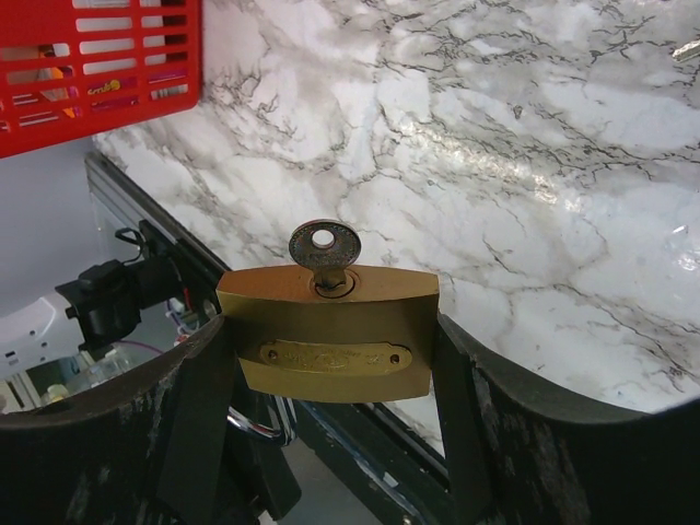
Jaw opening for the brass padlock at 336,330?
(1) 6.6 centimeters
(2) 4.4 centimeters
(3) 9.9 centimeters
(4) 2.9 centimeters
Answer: (1) 6.6 centimeters
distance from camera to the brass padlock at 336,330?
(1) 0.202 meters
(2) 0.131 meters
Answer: (2) 0.131 meters
